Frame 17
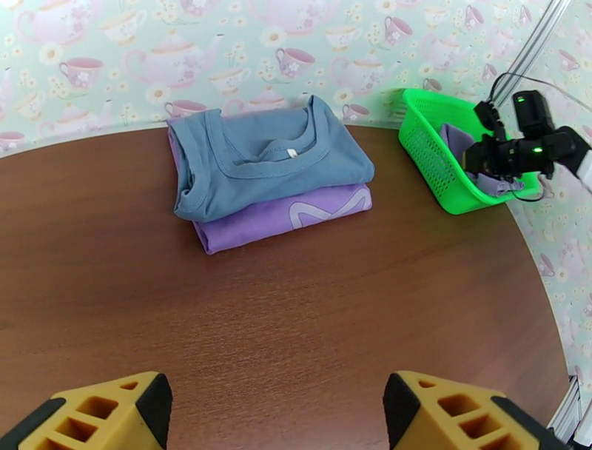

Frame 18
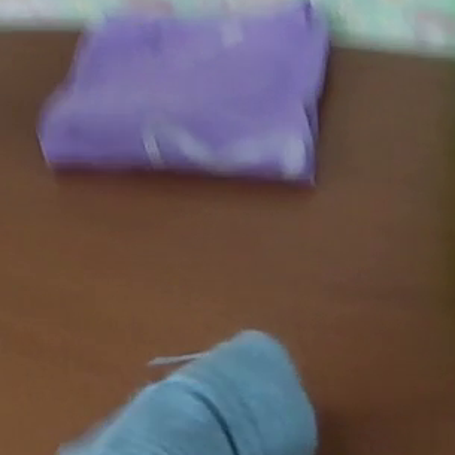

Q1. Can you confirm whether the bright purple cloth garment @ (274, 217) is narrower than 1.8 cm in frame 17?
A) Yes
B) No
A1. B

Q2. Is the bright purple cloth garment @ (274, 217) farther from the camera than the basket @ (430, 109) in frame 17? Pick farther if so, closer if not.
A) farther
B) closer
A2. B

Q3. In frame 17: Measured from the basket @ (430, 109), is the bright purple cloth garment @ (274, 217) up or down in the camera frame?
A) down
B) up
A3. A

